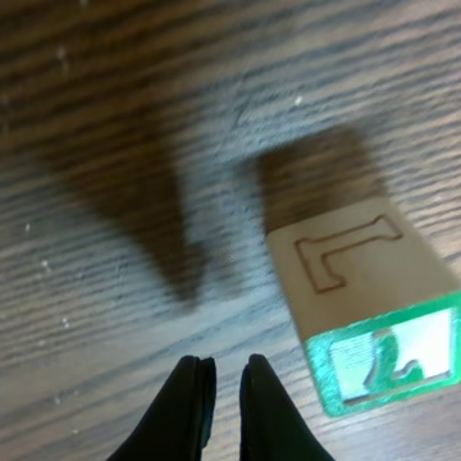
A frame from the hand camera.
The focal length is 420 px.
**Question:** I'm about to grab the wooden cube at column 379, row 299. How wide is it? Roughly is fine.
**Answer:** 1 in.

